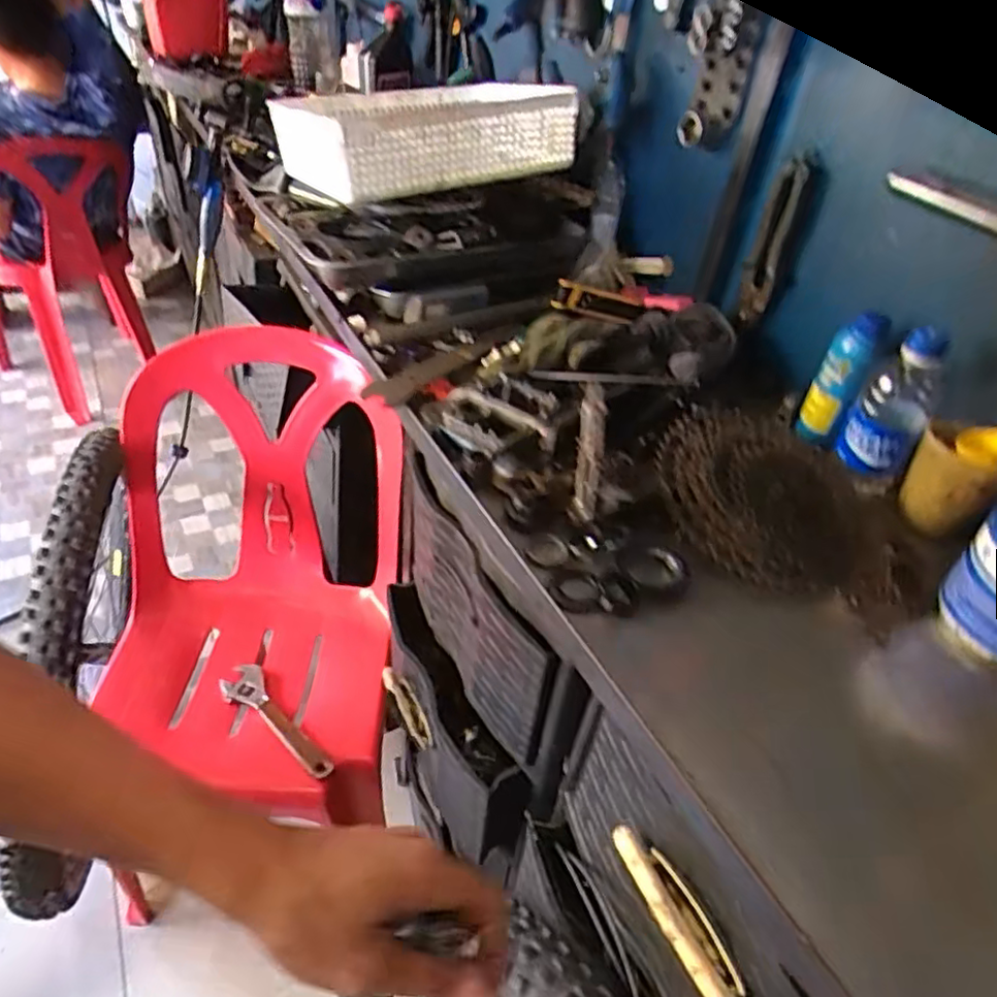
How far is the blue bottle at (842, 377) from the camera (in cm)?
65.4
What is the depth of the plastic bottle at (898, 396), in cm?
61.4
